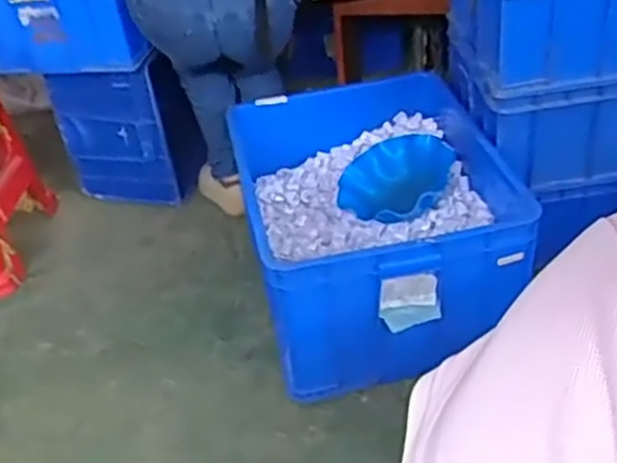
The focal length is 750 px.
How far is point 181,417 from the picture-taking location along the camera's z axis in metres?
1.451

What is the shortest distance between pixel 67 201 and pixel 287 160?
690 mm

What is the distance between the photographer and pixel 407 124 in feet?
5.697

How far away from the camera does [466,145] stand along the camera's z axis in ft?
5.242

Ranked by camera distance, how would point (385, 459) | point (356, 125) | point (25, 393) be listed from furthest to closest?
point (356, 125) > point (25, 393) > point (385, 459)

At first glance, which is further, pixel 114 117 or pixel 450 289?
pixel 114 117

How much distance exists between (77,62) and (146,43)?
189 mm

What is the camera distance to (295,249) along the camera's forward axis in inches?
64.19

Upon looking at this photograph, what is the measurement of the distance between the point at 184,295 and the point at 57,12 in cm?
68.2

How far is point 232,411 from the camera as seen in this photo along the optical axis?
1463 millimetres

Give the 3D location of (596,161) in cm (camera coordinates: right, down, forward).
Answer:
(57.8, -14.0, 150.7)

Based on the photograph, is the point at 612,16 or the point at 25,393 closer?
the point at 612,16

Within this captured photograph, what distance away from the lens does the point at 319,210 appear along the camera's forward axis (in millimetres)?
1673

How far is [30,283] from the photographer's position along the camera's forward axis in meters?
1.783

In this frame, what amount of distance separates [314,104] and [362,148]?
0.159 metres

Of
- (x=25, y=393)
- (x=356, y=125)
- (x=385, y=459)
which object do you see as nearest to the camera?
(x=385, y=459)

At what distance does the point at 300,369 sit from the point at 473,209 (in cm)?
47.2

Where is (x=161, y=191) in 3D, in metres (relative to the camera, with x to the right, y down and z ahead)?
(-0.383, -0.105, 1.970)

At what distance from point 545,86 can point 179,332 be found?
2.947 feet

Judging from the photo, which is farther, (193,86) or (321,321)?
(193,86)

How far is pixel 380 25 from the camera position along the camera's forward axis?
2.359 metres

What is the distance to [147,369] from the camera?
1.542m

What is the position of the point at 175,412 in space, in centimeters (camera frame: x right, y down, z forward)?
(-25.7, 35.1, 146.1)
